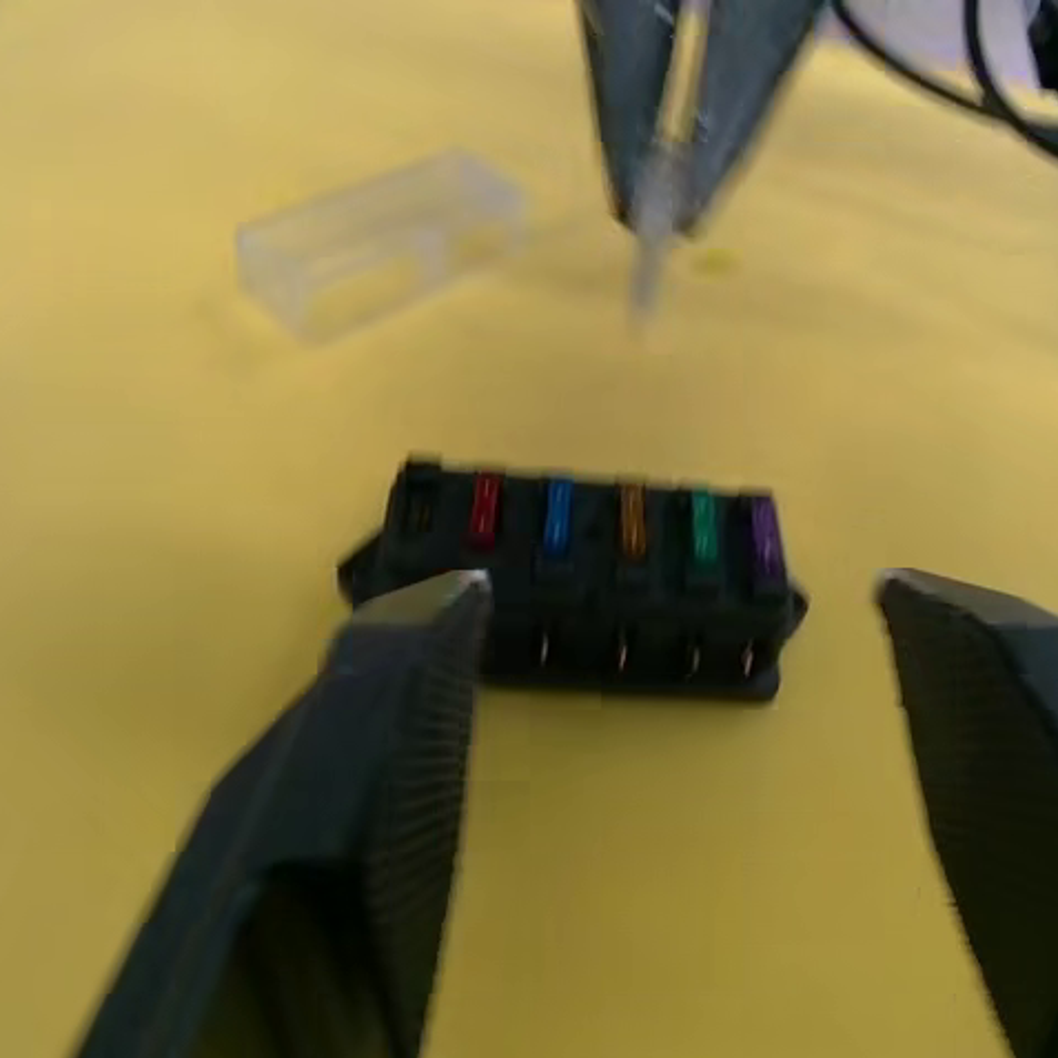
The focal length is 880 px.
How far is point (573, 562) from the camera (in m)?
0.190
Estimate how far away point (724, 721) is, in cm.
20.1
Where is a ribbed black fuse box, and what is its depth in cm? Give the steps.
Pixel: (595, 575)
Edge pixels: (563, 685), (582, 480)
Apparent span = sqrt((582 - 563)^2 + (685 - 480)^2) = 206 px
Actual span: about 4.7 cm
Distance = focal length * actual span / apparent span = 880 * 4.7 / 206 = 20.1 cm
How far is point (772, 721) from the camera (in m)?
0.202
